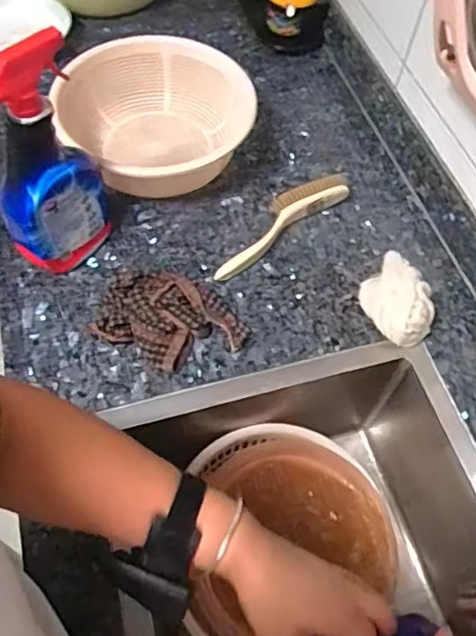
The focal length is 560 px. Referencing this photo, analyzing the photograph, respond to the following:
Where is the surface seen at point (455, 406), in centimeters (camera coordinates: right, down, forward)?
(25.7, 10.4, 66.5)

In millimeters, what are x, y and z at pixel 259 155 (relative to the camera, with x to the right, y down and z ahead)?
(33, -248, 861)

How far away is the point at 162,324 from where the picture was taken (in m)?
0.675

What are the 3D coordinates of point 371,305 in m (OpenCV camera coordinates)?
(0.165, -0.016, 0.693)

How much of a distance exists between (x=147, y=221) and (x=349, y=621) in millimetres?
554

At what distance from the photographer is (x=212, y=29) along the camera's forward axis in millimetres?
1030

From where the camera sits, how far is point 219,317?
69.1 cm

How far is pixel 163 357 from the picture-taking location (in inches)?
26.27

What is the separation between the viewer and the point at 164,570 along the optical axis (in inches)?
16.44

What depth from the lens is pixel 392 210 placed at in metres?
0.820

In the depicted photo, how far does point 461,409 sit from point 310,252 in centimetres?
27.8

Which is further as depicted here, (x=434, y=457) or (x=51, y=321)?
(x=434, y=457)

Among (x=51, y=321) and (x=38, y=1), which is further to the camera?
(x=38, y=1)

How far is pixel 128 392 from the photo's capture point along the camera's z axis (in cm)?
65.0

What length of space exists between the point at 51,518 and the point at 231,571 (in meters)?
0.136

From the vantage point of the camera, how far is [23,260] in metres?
0.745

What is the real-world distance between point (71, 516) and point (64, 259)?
1.285 feet

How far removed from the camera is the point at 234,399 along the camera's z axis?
25.71 inches

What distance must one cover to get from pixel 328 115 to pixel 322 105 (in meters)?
0.026

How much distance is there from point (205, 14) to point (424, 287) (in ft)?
2.397

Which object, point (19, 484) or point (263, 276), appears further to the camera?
point (263, 276)

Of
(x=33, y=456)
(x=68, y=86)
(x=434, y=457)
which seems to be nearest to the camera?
(x=33, y=456)

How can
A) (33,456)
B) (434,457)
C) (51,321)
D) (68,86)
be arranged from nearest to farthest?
(33,456), (51,321), (68,86), (434,457)
